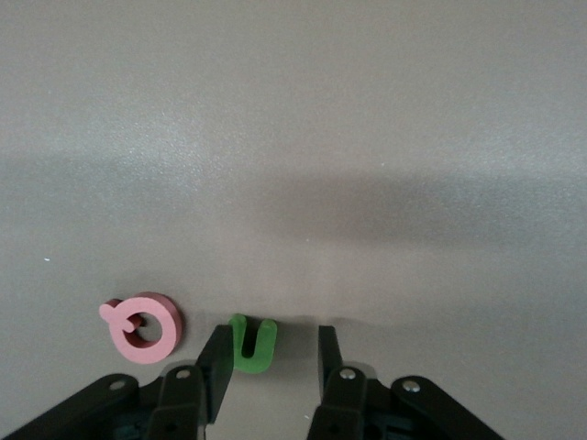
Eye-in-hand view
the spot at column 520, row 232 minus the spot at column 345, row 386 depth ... 2 inches.
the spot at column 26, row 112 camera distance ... 6 inches.
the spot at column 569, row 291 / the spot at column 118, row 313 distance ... 8 inches.
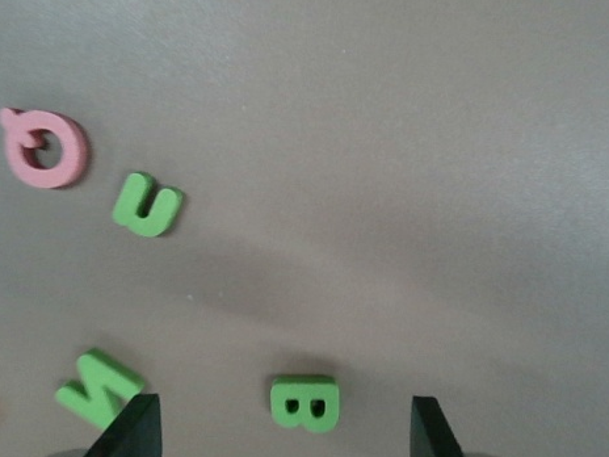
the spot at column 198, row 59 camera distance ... 8 inches.
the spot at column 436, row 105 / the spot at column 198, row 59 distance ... 4 inches.
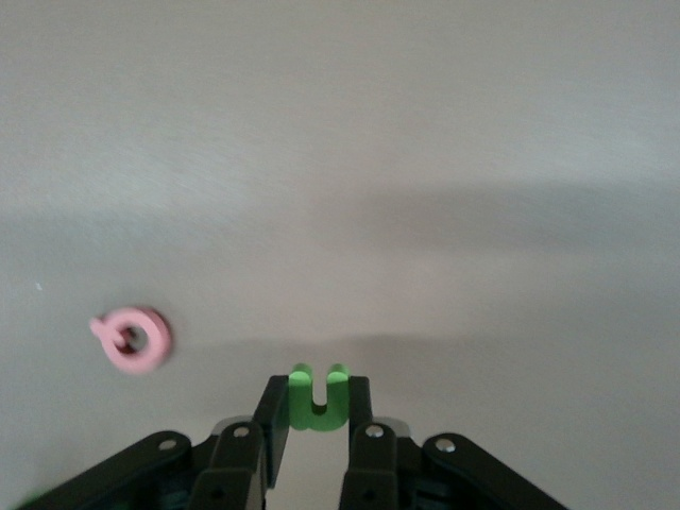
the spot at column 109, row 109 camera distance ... 8 inches.
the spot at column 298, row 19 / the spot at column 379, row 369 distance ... 7 inches.
